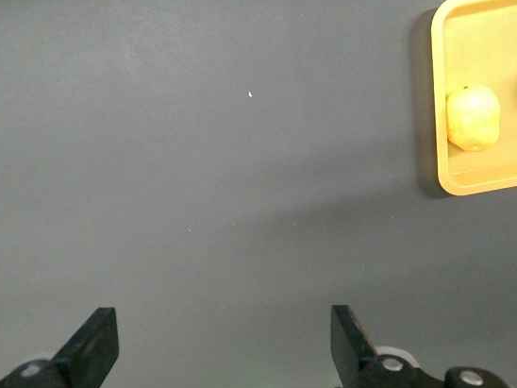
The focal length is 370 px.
In image space, the end effector points at the potato after moving up.
The side-to-side move that centers the gripper on the potato is 296 mm to the right.
